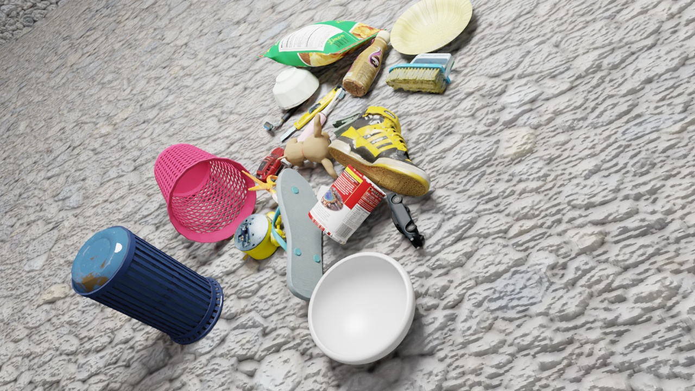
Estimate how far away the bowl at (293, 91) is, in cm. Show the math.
Edge pixels: (277, 104), (314, 75)
Real span across the line of sight: about 11.2 cm
Span in the image = sqrt((314 - 277)^2 + (104 - 75)^2) = 47 px
Focal length: about 500 px
Distance from the camera = focal length * real span / span in the image = 500 * 11.2 / 47 = 119.1 cm
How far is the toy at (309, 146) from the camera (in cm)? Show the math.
Edge pixels: (318, 113), (335, 178)
Real span across the line of sight: about 14.0 cm
Span in the image = sqrt((335 - 318)^2 + (178 - 113)^2) = 67 px
Distance from the camera = focal length * real span / span in the image = 500 * 14.0 / 67 = 104.5 cm
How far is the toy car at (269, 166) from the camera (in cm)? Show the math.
Edge pixels: (283, 148), (261, 180)
Real span across the line of sight: about 8.6 cm
Span in the image = sqrt((283 - 261)^2 + (180 - 148)^2) = 39 px
Distance from the camera = focal length * real span / span in the image = 500 * 8.6 / 39 = 110.3 cm
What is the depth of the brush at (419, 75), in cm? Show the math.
Edge pixels: (387, 76), (450, 81)
Real span across the line of sight: about 13.2 cm
Span in the image = sqrt((450 - 387)^2 + (81 - 76)^2) = 63 px
Distance from the camera = focal length * real span / span in the image = 500 * 13.2 / 63 = 104.8 cm
